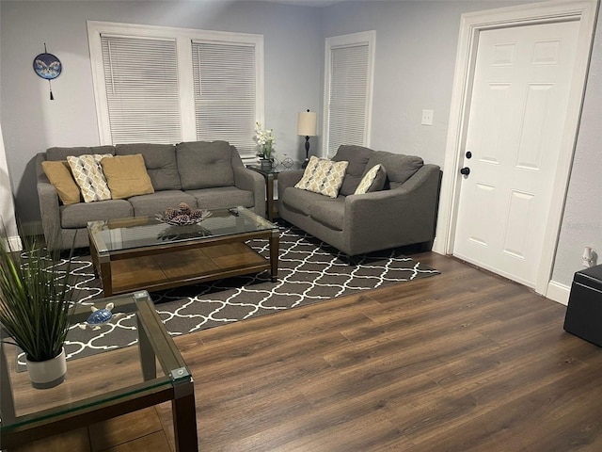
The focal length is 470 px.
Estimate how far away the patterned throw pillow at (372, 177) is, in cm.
421.5
